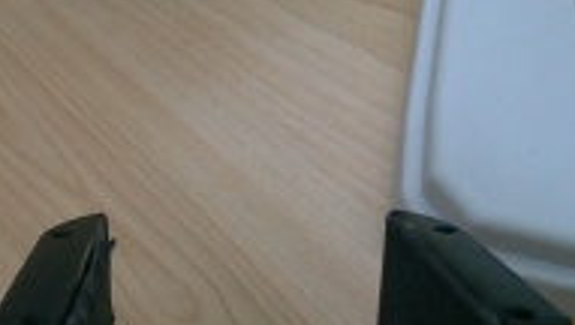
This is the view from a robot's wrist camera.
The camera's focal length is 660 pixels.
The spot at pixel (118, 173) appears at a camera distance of 19.5 centimetres.
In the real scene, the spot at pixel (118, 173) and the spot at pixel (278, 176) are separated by 4.8 centimetres, point to point.
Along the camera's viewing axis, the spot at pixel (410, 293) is 9.5 centimetres out.
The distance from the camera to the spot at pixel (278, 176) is 19.3 centimetres.
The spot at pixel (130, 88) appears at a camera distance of 21.0 centimetres.
